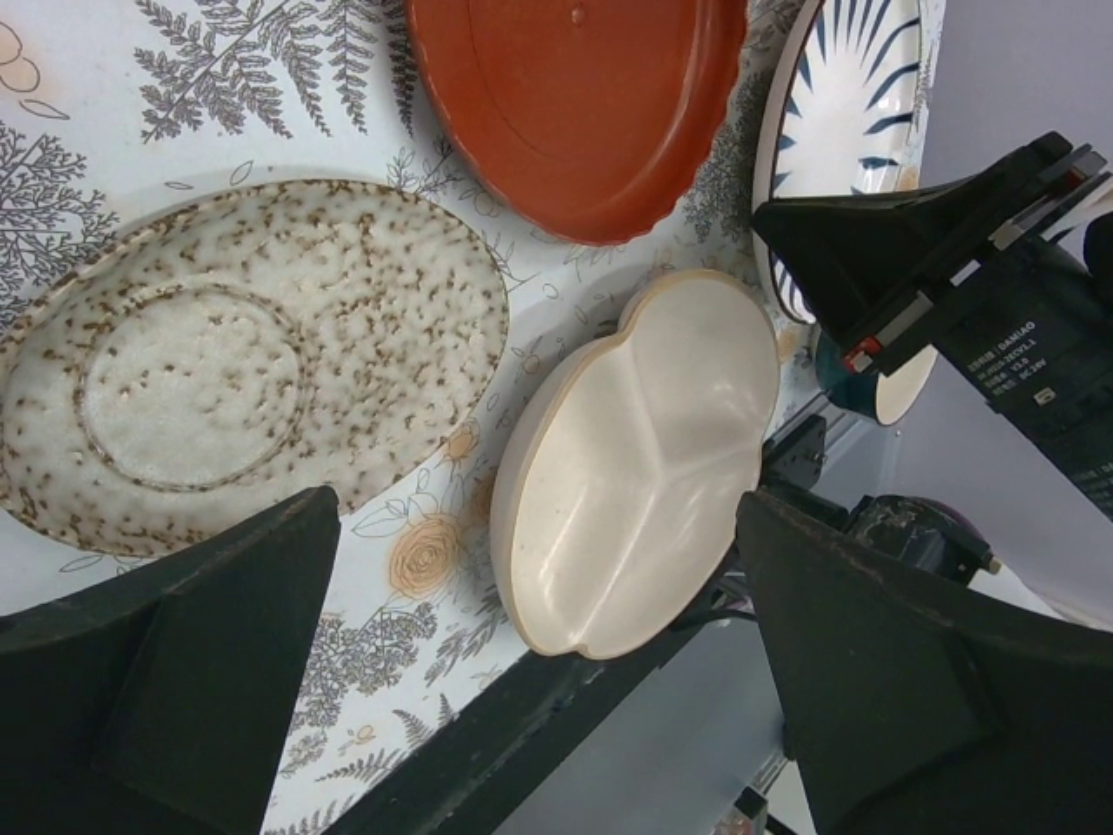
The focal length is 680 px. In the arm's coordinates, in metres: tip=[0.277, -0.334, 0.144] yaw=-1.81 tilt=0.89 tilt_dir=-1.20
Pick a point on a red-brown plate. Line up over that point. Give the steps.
Red-brown plate: at (585, 105)
Going straight down, the gripper lands at: (289, 376)
Error right in the picture: about 0.136 m
Error up in the picture: about 0.084 m
Picture right, in the arm's axes = (cos(yaw), sin(yaw)) = (cos(-1.81), sin(-1.81)) = (-0.237, -0.972)
Picture up, in the arm's axes = (-sin(yaw), cos(yaw)) = (0.972, -0.237)
Move = error right * picture right + error up * picture up = 0.136 * (-0.237, -0.972) + 0.084 * (0.972, -0.237) = (0.049, -0.152) m
Goal = tip + move = (0.277, -0.334) + (0.049, -0.152) = (0.326, -0.486) m
Distance to move = sqrt(0.049^2 + (-0.152)^2) = 0.160 m
Lined up already (within 0.02 m)? 0.160 >= 0.02, so no
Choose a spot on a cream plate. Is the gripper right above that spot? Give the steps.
Cream plate: at (632, 460)
Going straight down, the gripper lands at: (289, 376)
Error right in the picture: about 0.154 m
Error up in the picture: about -0.077 m
Picture right, in the arm's axes = (cos(yaw), sin(yaw)) = (cos(-1.81), sin(-1.81)) = (-0.237, -0.972)
Picture up, in the arm's axes = (-sin(yaw), cos(yaw)) = (0.972, -0.237)
Move = error right * picture right + error up * picture up = 0.154 * (-0.237, -0.972) + (-0.077) * (0.972, -0.237) = (-0.111, -0.131) m
Goal = tip + move = (0.277, -0.334) + (-0.111, -0.131) = (0.166, -0.465) m
Distance to move = sqrt((-0.111)^2 + (-0.131)^2) = 0.172 m
Lined up (within 0.02 m)? 0.172 >= 0.02, so no
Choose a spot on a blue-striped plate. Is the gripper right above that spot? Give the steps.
Blue-striped plate: at (840, 112)
Going straight down, the gripper lands at: (289, 376)
Error right in the picture: about 0.351 m
Error up in the picture: about 0.084 m
Picture right, in the arm's axes = (cos(yaw), sin(yaw)) = (cos(-1.81), sin(-1.81)) = (-0.237, -0.972)
Picture up, in the arm's axes = (-sin(yaw), cos(yaw)) = (0.972, -0.237)
Move = error right * picture right + error up * picture up = 0.351 * (-0.237, -0.972) + 0.084 * (0.972, -0.237) = (-0.002, -0.361) m
Goal = tip + move = (0.277, -0.334) + (-0.002, -0.361) = (0.275, -0.695) m
Distance to move = sqrt((-0.002)^2 + (-0.361)^2) = 0.361 m
Lined up (within 0.02 m)? 0.361 >= 0.02, so no
